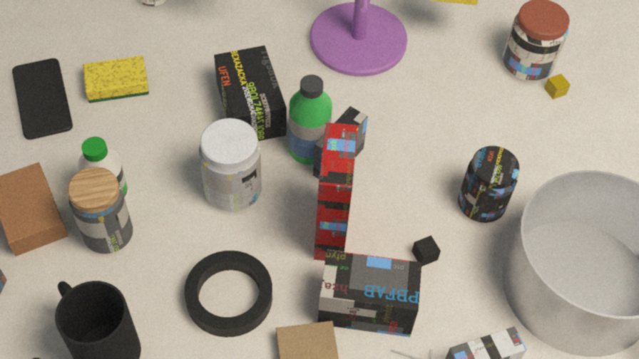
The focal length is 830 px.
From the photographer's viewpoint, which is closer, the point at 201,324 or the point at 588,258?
the point at 201,324

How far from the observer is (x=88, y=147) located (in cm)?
101.5

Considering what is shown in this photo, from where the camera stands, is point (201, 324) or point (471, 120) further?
point (471, 120)

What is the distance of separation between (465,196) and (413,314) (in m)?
0.202

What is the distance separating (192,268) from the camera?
3.362ft

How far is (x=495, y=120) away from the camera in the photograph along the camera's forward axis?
3.963ft

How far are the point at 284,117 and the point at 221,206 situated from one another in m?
0.155

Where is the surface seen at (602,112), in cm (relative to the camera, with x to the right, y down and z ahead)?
(41.8, -9.9, 122.4)

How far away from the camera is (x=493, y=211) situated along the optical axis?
42.48 inches

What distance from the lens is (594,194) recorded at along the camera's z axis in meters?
1.054

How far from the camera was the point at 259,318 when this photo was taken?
0.994 metres

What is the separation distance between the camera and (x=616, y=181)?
102.5 centimetres

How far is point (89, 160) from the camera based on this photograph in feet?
3.338

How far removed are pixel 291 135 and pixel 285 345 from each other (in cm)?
29.4

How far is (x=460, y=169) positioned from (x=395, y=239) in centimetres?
15.1

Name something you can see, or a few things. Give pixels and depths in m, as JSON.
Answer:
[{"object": "block", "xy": [557, 86], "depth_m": 1.218}, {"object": "box", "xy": [28, 210], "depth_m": 1.051}, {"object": "jar", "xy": [100, 210], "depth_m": 0.977}]

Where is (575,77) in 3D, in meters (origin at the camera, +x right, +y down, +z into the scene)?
(0.390, -0.156, 1.262)

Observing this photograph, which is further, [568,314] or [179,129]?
[179,129]
